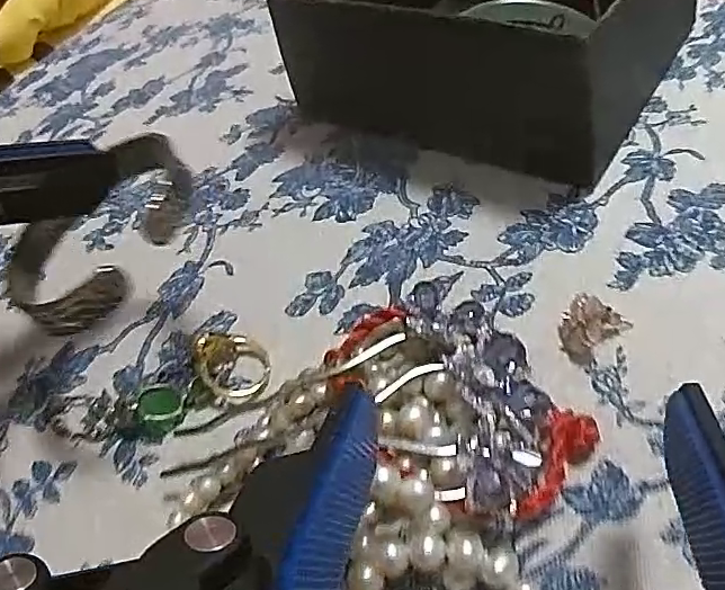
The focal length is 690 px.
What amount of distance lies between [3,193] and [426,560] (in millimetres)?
137

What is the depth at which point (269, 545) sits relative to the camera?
0.081 m

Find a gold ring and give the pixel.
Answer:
[232, 366]

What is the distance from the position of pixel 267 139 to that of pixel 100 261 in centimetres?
8.4

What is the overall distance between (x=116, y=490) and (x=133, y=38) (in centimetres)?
30.6

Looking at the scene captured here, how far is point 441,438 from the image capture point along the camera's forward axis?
154 mm

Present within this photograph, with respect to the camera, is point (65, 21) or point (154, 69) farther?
point (65, 21)

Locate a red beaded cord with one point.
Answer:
(574,439)

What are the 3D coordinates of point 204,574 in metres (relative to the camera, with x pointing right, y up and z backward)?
(-0.019, -0.032, -0.075)

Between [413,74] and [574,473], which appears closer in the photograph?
[574,473]

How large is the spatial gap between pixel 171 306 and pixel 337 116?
9.9 centimetres

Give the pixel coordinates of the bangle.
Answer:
(91,237)

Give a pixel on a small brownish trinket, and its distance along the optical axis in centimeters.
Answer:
[594, 323], 17.8 centimeters

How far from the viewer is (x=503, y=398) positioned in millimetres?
153

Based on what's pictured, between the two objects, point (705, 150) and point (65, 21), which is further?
point (65, 21)

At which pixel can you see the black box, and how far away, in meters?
(491, 34), 0.189 meters

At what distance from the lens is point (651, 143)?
0.221 metres

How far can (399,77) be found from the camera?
0.227 metres

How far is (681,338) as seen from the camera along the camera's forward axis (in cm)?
16.8

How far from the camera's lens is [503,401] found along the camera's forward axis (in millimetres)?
152

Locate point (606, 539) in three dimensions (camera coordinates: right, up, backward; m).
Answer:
(0.051, -0.055, -0.140)

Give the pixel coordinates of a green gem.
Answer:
(161, 408)

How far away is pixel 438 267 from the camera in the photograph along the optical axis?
0.207 meters
